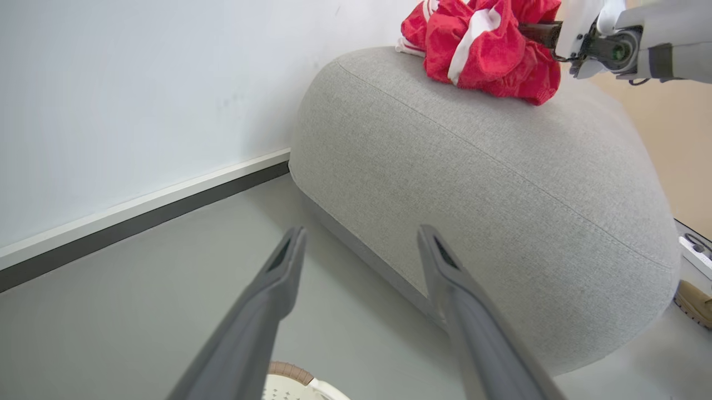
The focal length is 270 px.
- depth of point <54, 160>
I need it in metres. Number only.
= 0.322
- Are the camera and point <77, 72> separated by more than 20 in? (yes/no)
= no
